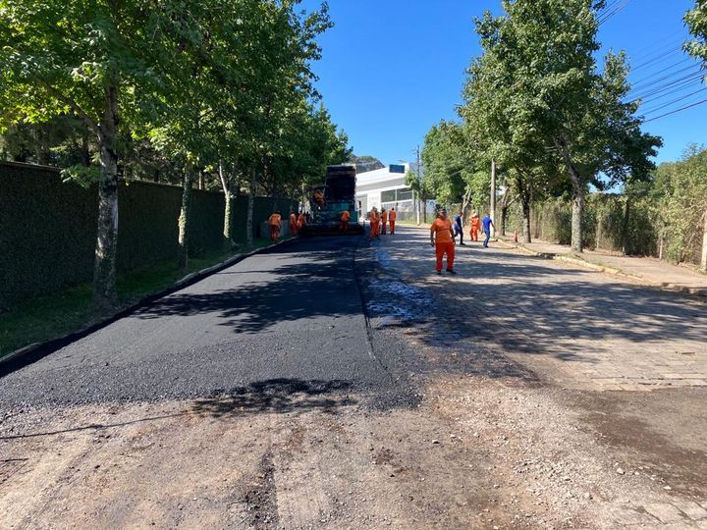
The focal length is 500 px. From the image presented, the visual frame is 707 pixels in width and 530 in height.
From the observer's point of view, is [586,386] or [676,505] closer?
[676,505]

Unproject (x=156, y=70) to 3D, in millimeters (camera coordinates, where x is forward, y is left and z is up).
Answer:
(7887, 3083, 3052)

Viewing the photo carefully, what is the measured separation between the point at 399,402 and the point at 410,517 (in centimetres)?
166

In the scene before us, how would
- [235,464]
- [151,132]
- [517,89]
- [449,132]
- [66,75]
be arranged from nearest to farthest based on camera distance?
[235,464] < [66,75] < [151,132] < [517,89] < [449,132]

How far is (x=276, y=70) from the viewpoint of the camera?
13.5 m

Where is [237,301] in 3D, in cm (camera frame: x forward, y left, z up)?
(916, 212, -67)

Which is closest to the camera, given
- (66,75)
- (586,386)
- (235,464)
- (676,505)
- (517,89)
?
(676,505)

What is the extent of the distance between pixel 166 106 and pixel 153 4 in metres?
1.79

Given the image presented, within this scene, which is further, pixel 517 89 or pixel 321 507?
pixel 517 89

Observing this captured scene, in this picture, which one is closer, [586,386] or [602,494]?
[602,494]

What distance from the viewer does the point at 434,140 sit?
174 ft

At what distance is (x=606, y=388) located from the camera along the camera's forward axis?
491 centimetres

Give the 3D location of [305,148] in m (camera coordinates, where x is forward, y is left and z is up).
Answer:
(26.97, 2.55, 6.23)

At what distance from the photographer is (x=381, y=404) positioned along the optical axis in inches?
175

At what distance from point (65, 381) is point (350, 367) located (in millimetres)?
2895

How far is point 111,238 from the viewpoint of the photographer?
8664 millimetres

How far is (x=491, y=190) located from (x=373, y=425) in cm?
2590

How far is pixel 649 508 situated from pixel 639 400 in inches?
75.9

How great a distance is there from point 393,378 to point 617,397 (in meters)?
2.09

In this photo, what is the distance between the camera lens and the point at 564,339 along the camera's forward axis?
6.70 metres

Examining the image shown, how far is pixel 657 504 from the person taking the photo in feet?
9.64

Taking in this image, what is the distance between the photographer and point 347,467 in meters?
3.40

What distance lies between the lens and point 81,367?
551cm
